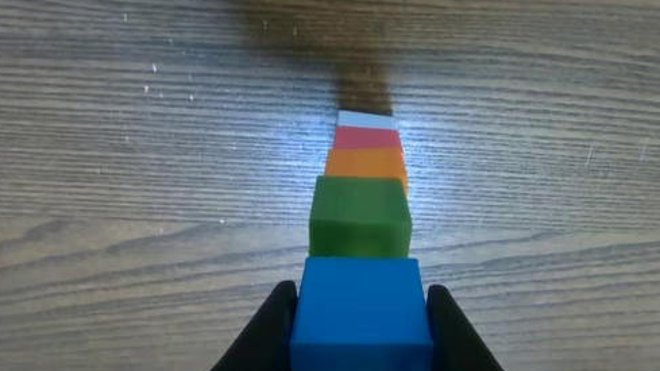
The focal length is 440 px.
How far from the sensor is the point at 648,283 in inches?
9.30

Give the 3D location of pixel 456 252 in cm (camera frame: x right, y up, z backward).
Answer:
(6.8, -3.6, -23.4)

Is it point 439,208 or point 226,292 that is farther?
point 226,292

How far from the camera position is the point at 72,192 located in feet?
0.749

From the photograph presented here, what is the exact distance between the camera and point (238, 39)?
0.635 feet

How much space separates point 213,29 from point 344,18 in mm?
57

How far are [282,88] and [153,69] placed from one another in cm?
5.8

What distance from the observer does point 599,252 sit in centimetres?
22.9

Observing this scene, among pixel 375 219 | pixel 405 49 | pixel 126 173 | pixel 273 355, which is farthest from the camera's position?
pixel 126 173

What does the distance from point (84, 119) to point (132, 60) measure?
0.128 feet

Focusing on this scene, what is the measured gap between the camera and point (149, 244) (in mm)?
240

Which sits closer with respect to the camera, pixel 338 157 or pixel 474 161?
pixel 338 157

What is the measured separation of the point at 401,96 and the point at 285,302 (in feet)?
0.451

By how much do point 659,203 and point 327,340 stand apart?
220 millimetres

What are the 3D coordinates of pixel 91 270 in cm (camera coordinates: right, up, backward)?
(-12.9, -4.6, -24.8)

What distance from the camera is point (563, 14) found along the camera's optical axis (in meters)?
0.181

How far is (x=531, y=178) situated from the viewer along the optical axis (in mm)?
213

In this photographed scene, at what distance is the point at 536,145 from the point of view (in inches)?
8.11

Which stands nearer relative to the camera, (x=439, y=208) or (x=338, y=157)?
(x=338, y=157)

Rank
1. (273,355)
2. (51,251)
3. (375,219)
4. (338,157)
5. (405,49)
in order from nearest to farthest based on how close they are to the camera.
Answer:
(273,355) < (375,219) < (338,157) < (405,49) < (51,251)

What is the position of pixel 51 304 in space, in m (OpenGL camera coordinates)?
(-0.156, -0.067, -0.259)

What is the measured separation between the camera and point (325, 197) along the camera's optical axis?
11.8cm
